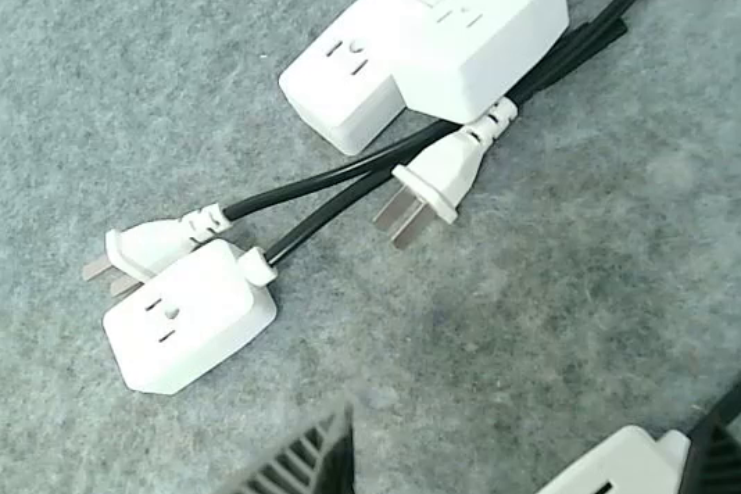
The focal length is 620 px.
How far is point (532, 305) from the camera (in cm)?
17.5
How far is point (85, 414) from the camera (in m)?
0.214
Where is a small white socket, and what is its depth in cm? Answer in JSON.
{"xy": [190, 317], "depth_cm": 18.7}
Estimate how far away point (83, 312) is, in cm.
22.4
